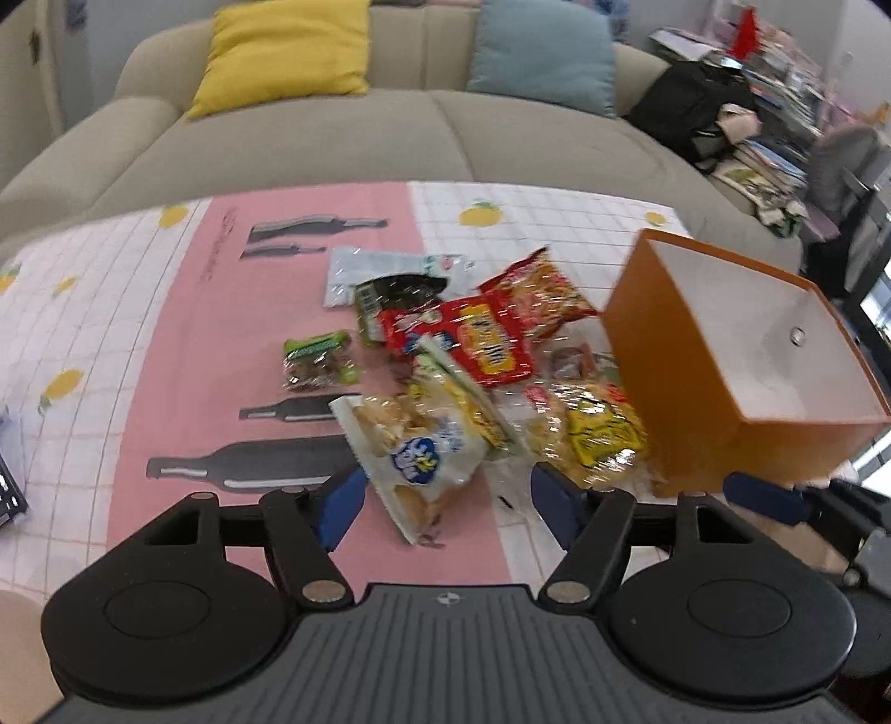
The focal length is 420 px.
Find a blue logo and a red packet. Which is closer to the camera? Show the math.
Blue logo: at (415, 463), depth: about 24.3 cm
Red packet: at (474, 340), depth: about 33.8 cm
Compare the depths: 24.3 < 33.8
Answer: blue logo
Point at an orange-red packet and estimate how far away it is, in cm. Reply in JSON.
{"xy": [538, 293], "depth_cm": 36.9}
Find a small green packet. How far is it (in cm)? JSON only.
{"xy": [318, 360], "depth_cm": 29.4}
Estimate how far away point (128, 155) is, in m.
0.61
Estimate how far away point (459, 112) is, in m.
0.82
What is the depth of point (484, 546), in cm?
25.9
